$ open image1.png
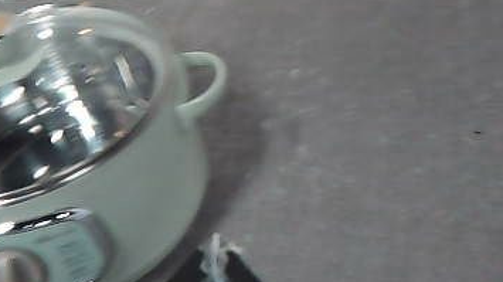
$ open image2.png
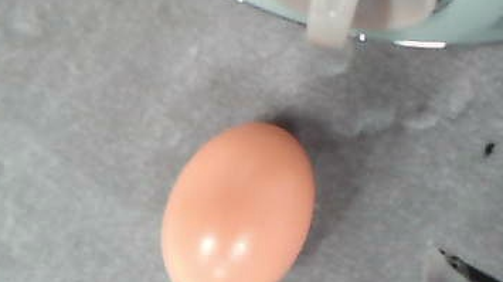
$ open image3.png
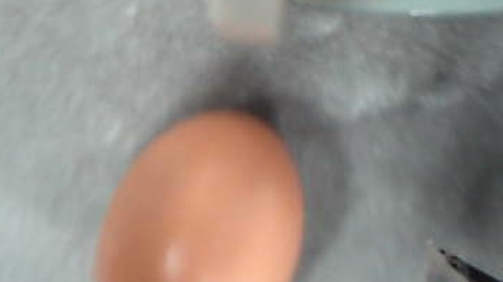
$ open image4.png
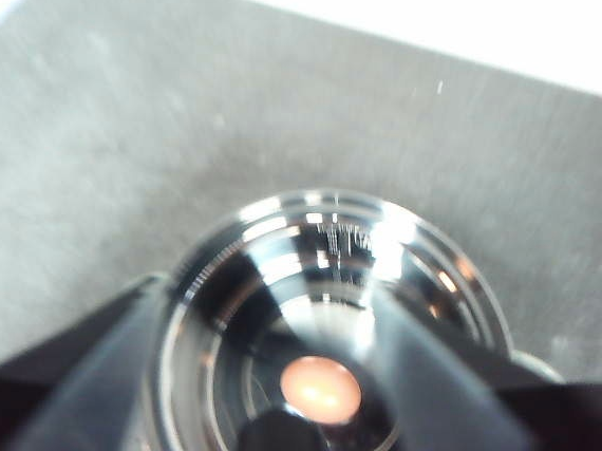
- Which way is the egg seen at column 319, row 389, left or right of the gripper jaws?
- right
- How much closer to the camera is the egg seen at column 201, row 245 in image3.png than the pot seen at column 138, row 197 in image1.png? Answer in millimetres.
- 302 millimetres
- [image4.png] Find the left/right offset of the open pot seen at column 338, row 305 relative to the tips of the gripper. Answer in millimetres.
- 59 millimetres to the right
